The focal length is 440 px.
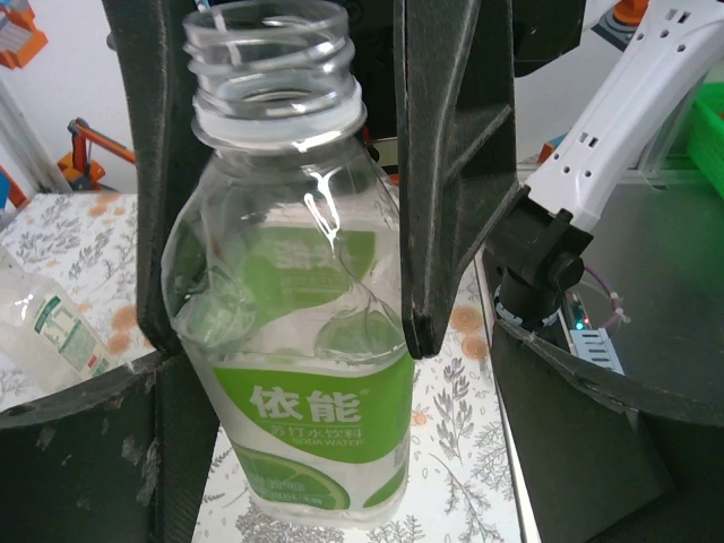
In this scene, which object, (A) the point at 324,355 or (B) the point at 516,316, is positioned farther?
(B) the point at 516,316

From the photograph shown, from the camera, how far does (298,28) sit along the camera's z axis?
7.7 centimetres

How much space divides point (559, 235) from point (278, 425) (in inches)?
13.67

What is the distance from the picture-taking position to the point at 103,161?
0.774 meters

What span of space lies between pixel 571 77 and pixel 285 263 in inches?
26.97

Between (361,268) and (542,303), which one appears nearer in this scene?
(361,268)

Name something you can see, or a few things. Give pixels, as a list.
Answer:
- clear bottle (46,327)

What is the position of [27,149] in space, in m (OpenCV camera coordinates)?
(-0.559, -0.208, 0.743)

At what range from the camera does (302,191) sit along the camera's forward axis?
8.7cm

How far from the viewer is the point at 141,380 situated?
92mm

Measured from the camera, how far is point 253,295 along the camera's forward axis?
0.306ft

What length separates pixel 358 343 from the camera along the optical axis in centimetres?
9.4

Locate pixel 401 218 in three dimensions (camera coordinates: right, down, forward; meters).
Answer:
(0.008, -0.010, 0.086)

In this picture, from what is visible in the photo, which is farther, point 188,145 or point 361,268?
point 188,145

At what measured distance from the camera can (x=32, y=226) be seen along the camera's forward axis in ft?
2.225

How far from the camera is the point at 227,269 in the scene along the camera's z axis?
0.302 feet

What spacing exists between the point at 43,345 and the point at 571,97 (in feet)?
2.379

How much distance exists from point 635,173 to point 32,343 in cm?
80.9
